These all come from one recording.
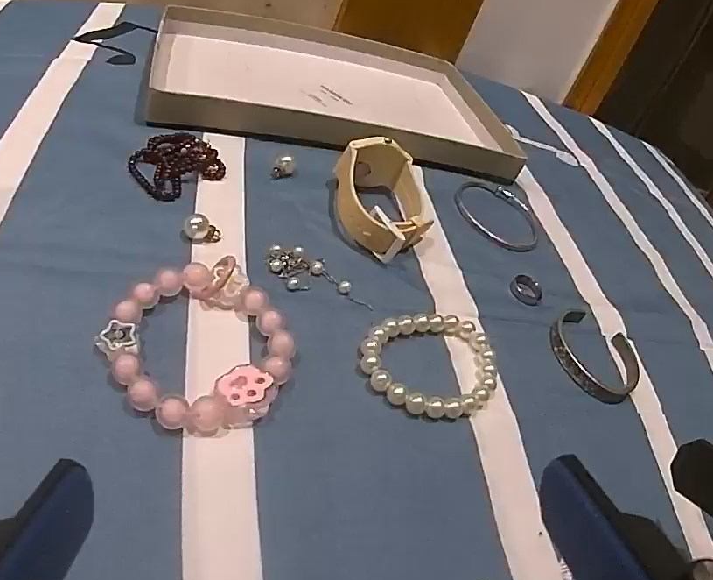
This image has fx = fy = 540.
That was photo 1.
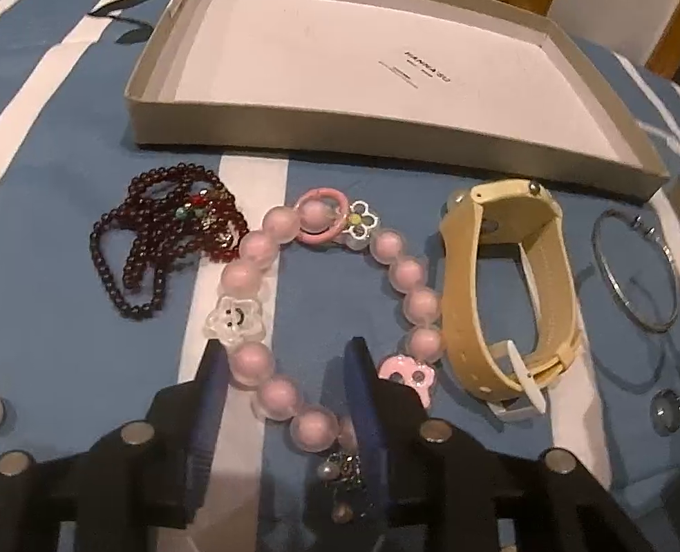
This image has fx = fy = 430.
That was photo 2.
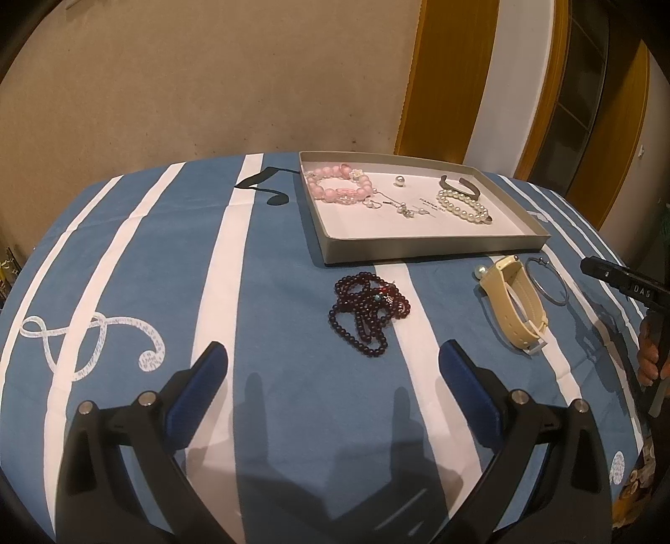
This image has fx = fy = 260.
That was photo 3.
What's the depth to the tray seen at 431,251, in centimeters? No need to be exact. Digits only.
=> 21
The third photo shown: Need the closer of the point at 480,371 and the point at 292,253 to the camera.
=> point at 480,371
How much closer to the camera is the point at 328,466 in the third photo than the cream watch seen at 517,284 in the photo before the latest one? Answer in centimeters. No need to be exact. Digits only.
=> 7
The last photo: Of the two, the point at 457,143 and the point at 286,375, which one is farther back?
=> point at 457,143
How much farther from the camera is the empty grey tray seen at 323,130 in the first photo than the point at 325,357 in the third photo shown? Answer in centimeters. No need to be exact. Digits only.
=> 21
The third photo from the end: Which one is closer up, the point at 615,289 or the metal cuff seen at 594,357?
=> metal cuff seen at 594,357
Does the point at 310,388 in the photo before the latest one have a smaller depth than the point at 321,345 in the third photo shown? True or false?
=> true
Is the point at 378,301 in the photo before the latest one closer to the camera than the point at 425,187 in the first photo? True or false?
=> true
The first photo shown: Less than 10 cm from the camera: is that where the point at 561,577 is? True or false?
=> false
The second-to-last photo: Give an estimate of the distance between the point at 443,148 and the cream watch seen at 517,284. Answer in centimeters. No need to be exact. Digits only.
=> 7
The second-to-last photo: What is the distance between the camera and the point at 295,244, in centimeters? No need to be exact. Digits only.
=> 16
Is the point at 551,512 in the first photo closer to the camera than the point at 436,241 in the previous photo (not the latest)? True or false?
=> true
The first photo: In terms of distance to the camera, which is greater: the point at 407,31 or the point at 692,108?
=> point at 692,108
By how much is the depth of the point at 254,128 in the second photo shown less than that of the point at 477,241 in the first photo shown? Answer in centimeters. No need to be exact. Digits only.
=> 20
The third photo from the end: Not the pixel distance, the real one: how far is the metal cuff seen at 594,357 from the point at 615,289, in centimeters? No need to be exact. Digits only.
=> 10
